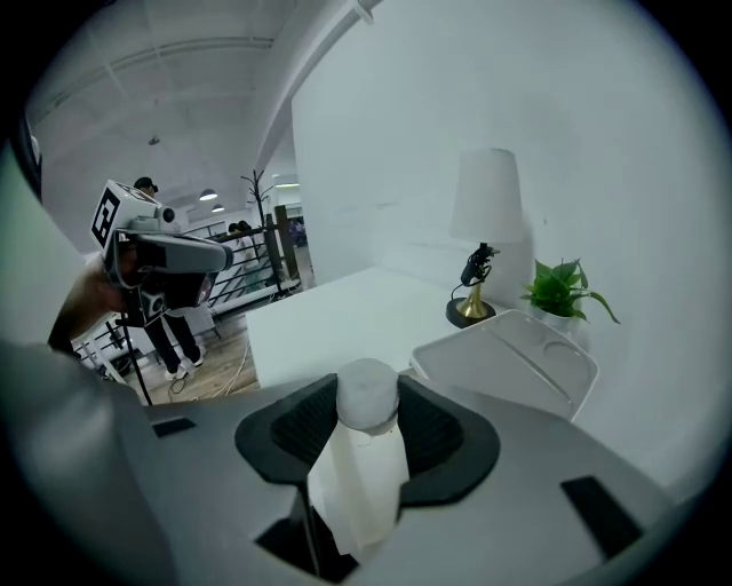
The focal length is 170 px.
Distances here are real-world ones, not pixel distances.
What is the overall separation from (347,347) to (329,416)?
29.7 cm

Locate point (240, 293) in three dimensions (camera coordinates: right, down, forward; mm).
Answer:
(-2242, 36, 2621)

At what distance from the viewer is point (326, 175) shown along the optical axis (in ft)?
3.130

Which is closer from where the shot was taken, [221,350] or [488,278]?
[488,278]

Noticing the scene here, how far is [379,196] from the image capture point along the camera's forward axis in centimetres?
69.9

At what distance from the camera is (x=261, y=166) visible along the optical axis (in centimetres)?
243.9

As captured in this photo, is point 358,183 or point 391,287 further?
point 358,183

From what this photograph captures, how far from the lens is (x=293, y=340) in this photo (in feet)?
1.330

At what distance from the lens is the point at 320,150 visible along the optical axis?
90.7 cm

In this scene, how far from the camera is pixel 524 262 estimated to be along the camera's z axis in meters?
0.367

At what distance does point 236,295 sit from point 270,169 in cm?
283.9

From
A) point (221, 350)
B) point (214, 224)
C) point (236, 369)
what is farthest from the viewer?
point (214, 224)

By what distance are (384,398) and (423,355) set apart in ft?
0.525

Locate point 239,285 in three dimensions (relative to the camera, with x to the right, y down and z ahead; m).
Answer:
(-2.398, -0.111, 2.771)

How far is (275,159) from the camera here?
2.670 metres

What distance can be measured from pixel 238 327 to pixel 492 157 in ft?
8.032

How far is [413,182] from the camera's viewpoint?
0.549m
